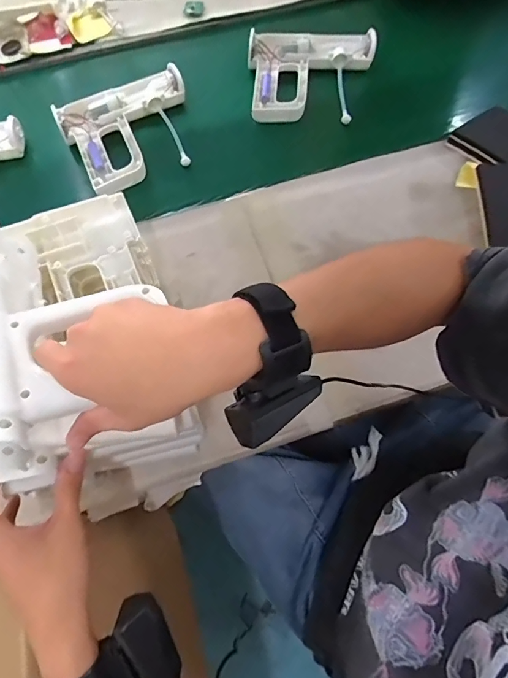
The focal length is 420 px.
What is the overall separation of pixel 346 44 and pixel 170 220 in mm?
435

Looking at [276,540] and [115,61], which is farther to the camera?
[115,61]

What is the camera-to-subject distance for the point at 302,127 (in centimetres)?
70.0

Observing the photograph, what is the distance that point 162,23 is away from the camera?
734 millimetres

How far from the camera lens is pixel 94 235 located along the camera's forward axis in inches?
18.09

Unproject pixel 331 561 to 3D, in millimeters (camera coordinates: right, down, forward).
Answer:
(100, 291, 583)

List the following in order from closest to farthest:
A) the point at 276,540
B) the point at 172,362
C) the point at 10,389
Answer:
the point at 172,362 → the point at 10,389 → the point at 276,540

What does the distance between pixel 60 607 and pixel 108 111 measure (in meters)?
0.657

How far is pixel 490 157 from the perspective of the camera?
607 millimetres

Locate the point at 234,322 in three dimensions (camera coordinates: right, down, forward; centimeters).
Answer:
(-1.3, -1.1, 25.2)

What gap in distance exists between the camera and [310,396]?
12.27 inches

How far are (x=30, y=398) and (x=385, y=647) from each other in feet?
1.081

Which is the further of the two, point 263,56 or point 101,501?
point 263,56

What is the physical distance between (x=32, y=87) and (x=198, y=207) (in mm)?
420

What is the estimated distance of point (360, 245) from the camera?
0.587m

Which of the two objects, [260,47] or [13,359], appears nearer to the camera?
[13,359]

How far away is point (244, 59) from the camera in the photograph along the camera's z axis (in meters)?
0.704

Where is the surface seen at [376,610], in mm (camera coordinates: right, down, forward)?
(107, 240, 399)

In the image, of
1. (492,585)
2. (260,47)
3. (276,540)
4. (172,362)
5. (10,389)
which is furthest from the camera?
(260,47)

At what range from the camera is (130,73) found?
0.717m

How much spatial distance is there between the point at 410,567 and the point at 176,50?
85.3 centimetres

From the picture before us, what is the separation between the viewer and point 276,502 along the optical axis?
61.3cm

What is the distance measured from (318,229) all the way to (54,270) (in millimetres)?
351
